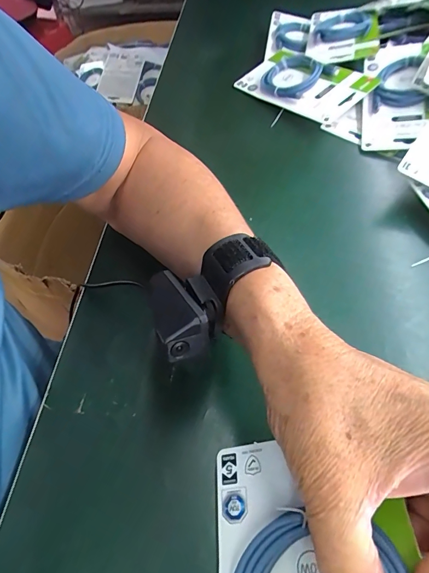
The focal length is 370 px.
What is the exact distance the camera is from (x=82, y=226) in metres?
1.018

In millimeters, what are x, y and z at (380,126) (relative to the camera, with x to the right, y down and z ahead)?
(204, -197, 458)

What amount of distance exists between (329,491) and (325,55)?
574mm

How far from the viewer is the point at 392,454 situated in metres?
0.149

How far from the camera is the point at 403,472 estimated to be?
147mm

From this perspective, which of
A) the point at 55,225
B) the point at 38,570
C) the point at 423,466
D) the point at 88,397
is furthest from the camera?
the point at 55,225

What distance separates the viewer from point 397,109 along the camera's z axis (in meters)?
0.455

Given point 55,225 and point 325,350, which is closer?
point 325,350

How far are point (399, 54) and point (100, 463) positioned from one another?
1.966 feet

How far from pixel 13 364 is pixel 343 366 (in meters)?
0.242

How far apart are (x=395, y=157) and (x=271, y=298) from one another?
1.088ft

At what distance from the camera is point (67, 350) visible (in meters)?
0.304

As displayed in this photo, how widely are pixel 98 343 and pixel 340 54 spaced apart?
516 millimetres

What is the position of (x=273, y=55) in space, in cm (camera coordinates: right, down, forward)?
(8.8, -34.6, 55.7)

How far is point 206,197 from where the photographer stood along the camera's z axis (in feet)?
0.890

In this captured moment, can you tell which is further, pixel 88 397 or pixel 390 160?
pixel 390 160

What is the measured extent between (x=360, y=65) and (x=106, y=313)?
474 millimetres

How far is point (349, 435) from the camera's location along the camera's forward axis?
0.155 meters

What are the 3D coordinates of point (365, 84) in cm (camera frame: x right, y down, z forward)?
(18.6, -24.8, 45.6)

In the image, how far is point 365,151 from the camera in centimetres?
44.7

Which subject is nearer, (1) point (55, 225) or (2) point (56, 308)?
(2) point (56, 308)

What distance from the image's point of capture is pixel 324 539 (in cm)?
15.0

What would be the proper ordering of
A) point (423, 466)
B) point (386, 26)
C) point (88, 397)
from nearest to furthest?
point (423, 466) → point (88, 397) → point (386, 26)
